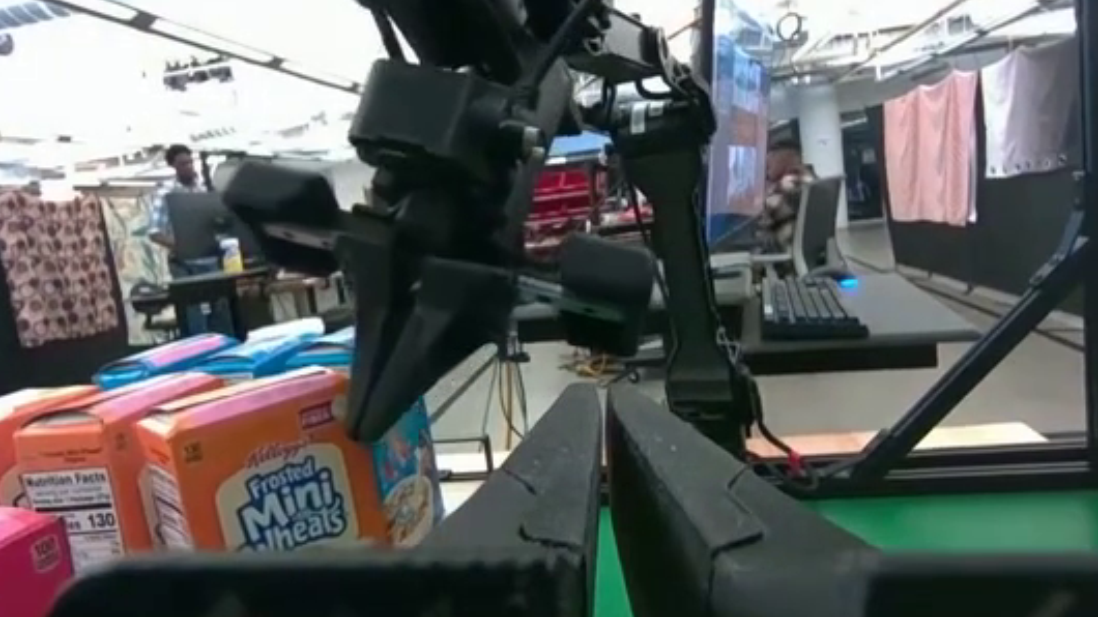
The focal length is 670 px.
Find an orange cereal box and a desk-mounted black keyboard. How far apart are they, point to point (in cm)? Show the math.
Orange cereal box: at (259, 473), depth ≈ 25.5 cm
Desk-mounted black keyboard: at (804, 311), depth ≈ 112.7 cm
Gap in the image plane ≈ 55.4 cm
Depth gap = 112.7 - 25.5 = 87.2 cm
Total distance = √(gap in the image plane² + depth gap²) = √(55.4² + 87.2²) = 103.3 cm
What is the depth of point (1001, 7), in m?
4.41
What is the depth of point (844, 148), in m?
5.12
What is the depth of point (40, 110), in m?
4.69
